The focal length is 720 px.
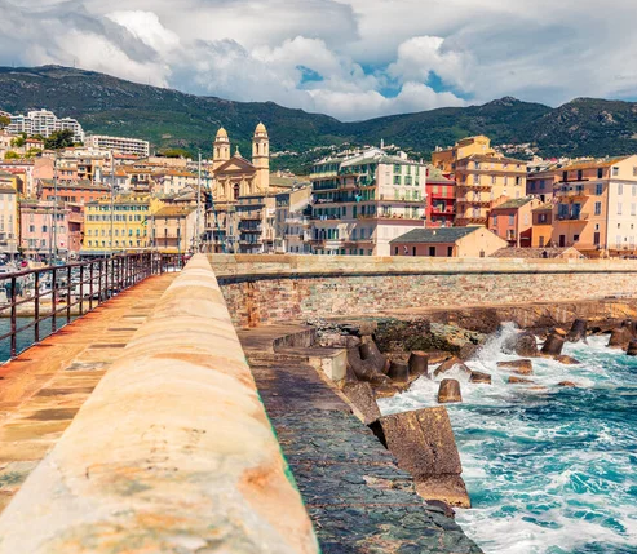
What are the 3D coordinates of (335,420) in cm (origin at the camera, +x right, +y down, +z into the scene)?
(31, 272, 1369)

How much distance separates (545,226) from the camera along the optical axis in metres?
75.2

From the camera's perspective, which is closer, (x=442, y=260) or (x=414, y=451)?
(x=414, y=451)

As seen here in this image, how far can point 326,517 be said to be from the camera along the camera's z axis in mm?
8868

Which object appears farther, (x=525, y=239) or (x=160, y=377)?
(x=525, y=239)

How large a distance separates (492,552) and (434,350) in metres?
22.0

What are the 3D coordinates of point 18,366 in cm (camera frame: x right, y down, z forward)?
(-349, 104, 828)

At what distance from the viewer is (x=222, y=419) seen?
73.1 inches

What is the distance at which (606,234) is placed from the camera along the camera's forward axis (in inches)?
2762

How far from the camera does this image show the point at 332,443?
12.1m

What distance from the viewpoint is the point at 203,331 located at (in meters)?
3.43

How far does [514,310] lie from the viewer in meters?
42.2

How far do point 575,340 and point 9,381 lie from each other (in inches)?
1497

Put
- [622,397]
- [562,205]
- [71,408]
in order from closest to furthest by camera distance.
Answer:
[71,408] → [622,397] → [562,205]

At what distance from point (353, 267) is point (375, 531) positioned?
32486 mm

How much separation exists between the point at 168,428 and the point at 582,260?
55.7 meters

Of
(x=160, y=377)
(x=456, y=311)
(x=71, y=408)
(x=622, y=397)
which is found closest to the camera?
(x=160, y=377)

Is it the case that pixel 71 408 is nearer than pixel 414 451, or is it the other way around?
pixel 71 408

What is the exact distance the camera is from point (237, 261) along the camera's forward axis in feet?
109

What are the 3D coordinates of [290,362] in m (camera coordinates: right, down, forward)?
(-0.85, 2.54, 21.45)

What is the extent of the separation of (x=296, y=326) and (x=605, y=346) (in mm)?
19164

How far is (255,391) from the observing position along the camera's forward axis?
94.3 inches

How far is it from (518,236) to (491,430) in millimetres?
59331
